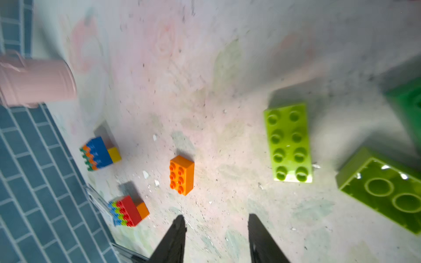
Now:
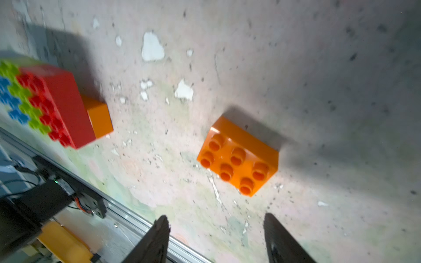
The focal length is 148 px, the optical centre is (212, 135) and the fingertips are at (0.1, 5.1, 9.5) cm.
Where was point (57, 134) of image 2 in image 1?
[129, 222]
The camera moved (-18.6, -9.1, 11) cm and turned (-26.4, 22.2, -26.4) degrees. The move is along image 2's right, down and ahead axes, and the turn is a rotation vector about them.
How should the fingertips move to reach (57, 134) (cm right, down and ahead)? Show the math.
In image 1: (129, 222)
Lens distortion: small, but non-square pixels can throw off triangulation
Depth ≈ 13.7 cm
Right of the camera = (x − centre x) × depth ÷ focal length = (57 − 212) × 13.7 ÷ 148 = -14.3 cm
Down from the camera = (y − centre y) × depth ÷ focal length = (134 − 135) × 13.7 ÷ 148 = -0.1 cm
From the fingertips = (right, down, depth) − fingertips = (-14.3, -0.1, 13.7) − (0.1, 5.1, 9.5) = (-14.4, -5.2, 4.2) cm
Is that point where the fingertips would close? no
